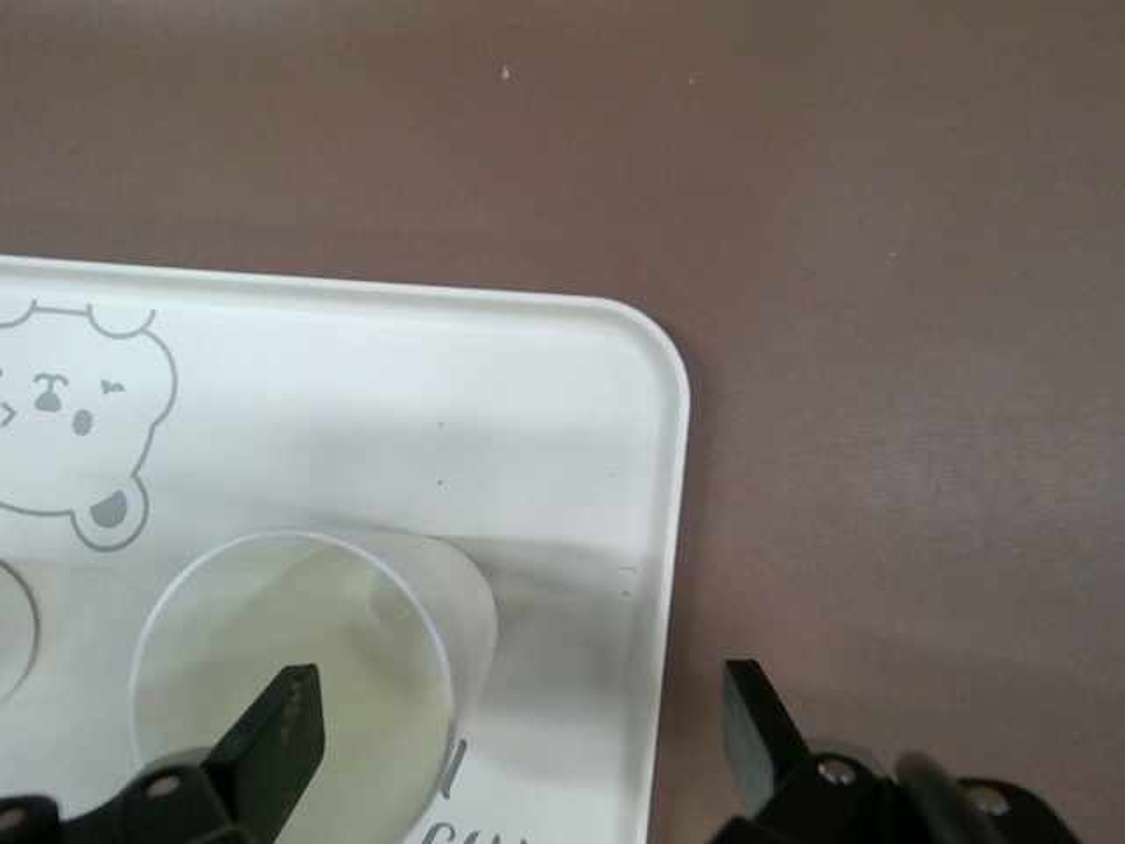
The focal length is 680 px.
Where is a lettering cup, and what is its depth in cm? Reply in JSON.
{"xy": [392, 611], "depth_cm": 23.0}
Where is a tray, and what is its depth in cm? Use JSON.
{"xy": [510, 426], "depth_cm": 22.9}
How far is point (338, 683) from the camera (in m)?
0.220
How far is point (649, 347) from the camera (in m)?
0.220
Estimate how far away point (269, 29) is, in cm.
25.4
